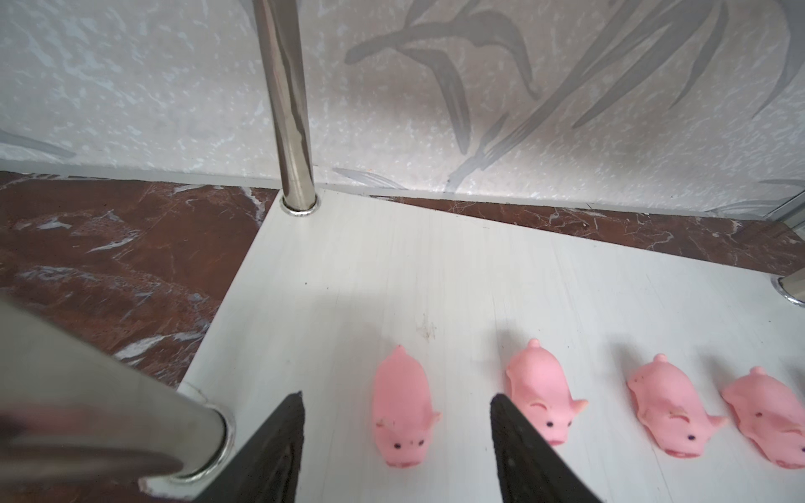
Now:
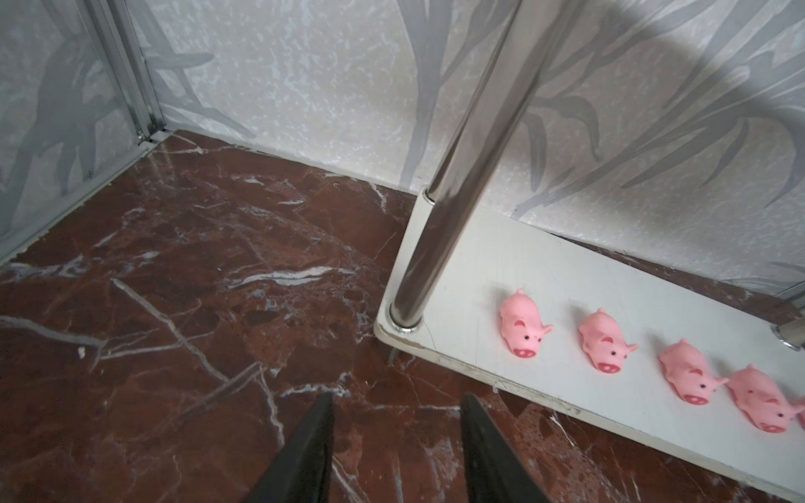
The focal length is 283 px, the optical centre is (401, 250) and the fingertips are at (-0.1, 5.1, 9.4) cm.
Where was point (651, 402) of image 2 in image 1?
[618, 473]
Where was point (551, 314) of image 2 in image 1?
[465, 357]
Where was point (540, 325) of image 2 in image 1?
[422, 419]
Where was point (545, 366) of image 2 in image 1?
[446, 466]
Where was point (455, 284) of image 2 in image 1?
[306, 350]
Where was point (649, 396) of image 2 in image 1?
[614, 462]
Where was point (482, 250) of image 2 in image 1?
[365, 271]
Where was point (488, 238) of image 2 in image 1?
[378, 248]
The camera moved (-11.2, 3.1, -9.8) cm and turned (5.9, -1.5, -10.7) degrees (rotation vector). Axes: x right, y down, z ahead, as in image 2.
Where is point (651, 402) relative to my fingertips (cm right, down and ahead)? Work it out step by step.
In image 1: (618, 473)
Lens distortion: small
Without the rotation = (618, 473) rotated by (-5.9, 1.5, 10.7) degrees = (599, 574)
Disparity in y = 574 - 402 = 172 px
Pixels from centre = 574 - 250 = 324 px
Depth = (focal length * move down - pixels from centre * move ahead) / disparity = (283 * 3.1 - 324 * (-9.8)) / 172 = (877.3 - (-3175.2)) / 172 = 4052.5 / 172 = 23.6 cm
Right of the camera ≈ 21.0 cm
Down from the camera ≈ 11.9 cm
Offset = (right, down, depth) - fingertips = (21.0, 11.9, 23.6) - (-0.1, 5.1, 9.4) = (21.1, 6.8, 14.2) cm
Would closing now pinch that exact spot? no
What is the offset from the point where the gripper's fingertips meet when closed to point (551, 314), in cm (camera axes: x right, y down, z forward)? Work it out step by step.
In image 1: (465, 357)
Lens distortion: small
Without the rotation = (465, 357) rotated by (-5.9, 1.5, 10.7) degrees = (451, 404)
Disparity in x = 451 - 551 = -100 px
Pixels from centre = 451 - 401 = 50 px
Depth = (focal length * move right - pixels from centre * move ahead) / disparity = (283 * (-11.2) - 50 * (-9.8)) / (-100) = (-3169.6 - (-490)) / (-100) = -2679.6 / (-100) = 26.8 cm
Right of the camera ≈ 14.2 cm
Down from the camera ≈ 5.7 cm
Offset = (right, down, depth) - fingertips = (14.2, 5.7, 26.8) - (-0.1, 5.1, 9.4) = (14.3, 0.6, 17.4) cm
Would closing now pinch that exact spot? no
